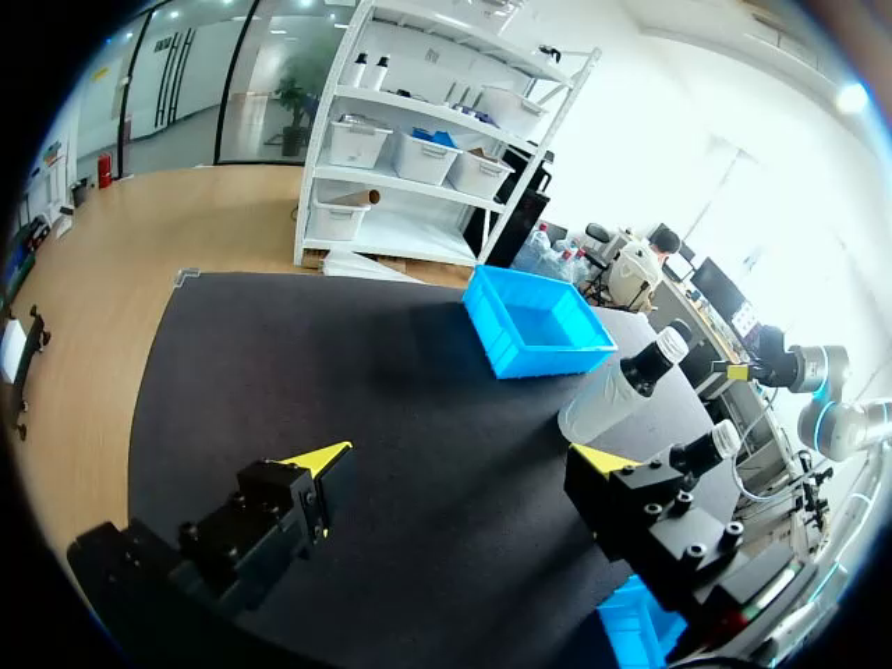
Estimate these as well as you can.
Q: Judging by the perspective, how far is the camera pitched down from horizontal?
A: About 41 deg.
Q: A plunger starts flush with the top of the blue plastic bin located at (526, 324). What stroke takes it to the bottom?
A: About 6.8 centimetres.
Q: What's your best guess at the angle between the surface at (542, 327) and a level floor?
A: About 2 deg.
